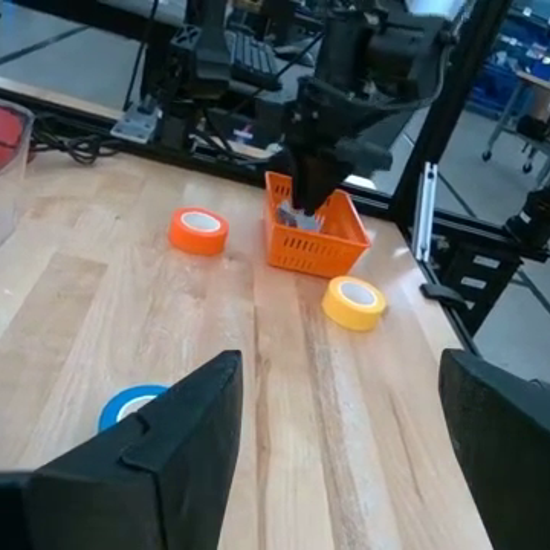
- Tapping the yellow tape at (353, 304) on its right side as the camera sees it: will that move the yellow tape away from the orange-red tape roll?
= no
- From the camera's view, to catch the orange-red tape roll before it topples sideways into the yellow tape, put the support on its left or right side?
= right
